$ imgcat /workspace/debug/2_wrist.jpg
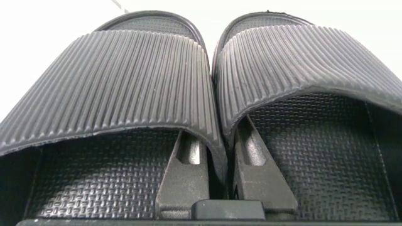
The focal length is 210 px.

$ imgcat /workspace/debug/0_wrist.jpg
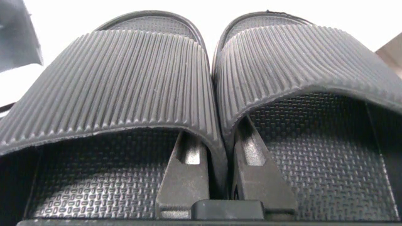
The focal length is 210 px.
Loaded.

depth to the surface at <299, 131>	5.0 inches
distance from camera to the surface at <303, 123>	5.0 inches
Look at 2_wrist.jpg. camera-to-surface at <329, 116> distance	4.5 inches
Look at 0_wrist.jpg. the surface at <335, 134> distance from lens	5.0 inches
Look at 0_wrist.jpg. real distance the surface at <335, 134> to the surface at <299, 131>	0.9 inches
